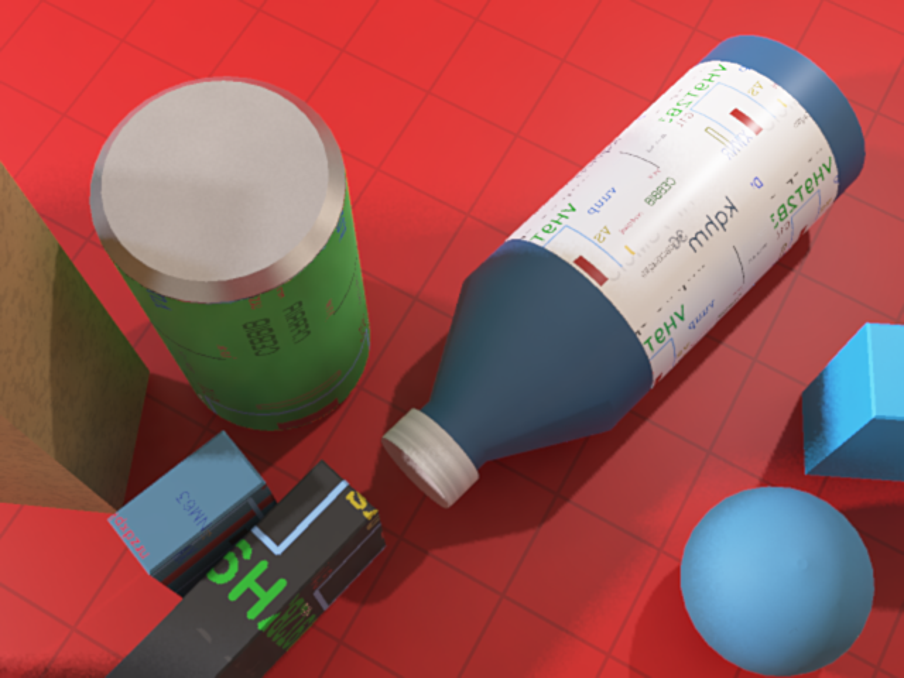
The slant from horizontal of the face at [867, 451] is 90°.
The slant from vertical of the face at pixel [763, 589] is 65°.
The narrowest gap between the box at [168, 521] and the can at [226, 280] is 0.7 inches.
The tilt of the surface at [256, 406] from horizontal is 90°.
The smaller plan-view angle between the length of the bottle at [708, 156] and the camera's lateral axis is 45°.
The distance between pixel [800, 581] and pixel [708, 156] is 5.2 inches.
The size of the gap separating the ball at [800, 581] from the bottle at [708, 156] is 1.5 inches.
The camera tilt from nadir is 21°.
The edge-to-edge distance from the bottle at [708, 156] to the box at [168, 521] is 1.5 inches.
